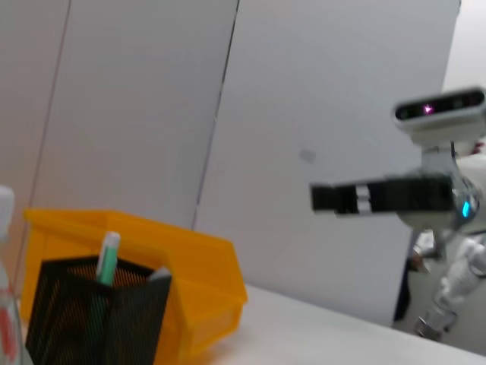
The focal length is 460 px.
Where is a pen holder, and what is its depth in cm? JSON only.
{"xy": [86, 322], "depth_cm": 32.1}
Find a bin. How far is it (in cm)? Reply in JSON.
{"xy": [206, 299], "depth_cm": 53.3}
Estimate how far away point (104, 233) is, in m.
0.45
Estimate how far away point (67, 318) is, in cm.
32.8
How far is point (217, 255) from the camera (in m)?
0.54
